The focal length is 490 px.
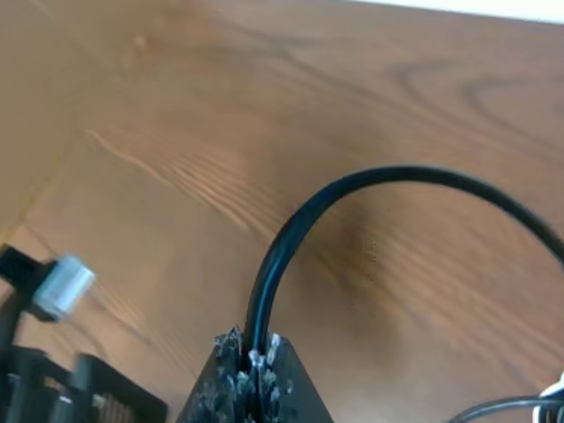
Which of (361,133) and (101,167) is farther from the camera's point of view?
(101,167)

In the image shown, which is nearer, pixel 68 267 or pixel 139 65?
pixel 68 267

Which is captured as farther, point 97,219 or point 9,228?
point 9,228

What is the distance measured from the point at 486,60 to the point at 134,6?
0.615 m

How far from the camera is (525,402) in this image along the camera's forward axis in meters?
0.400

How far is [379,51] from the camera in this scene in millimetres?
618

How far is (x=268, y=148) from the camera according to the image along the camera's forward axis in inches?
25.11

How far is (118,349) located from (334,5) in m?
0.554

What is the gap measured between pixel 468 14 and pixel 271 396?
2.000 ft

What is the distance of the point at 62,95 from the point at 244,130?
37.9 centimetres

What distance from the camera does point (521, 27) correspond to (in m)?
0.543

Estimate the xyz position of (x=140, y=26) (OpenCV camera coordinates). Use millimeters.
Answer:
(-262, -343, 879)

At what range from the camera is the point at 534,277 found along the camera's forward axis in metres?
0.439

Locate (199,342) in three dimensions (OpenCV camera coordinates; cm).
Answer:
(-9.7, 15.2, 56.6)

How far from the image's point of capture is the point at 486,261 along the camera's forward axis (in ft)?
1.515

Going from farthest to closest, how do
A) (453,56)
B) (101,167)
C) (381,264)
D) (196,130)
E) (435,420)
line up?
(101,167) → (196,130) → (453,56) → (381,264) → (435,420)

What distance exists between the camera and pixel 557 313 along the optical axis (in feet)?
1.378

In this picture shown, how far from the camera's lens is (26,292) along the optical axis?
0.298 m

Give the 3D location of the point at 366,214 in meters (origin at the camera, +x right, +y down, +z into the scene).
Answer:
(0.089, 0.003, 0.535)

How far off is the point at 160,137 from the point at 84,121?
0.712 feet

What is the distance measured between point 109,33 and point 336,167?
52.7 centimetres

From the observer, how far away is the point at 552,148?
47.6cm

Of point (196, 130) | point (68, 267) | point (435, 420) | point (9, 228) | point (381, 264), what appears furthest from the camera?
point (9, 228)
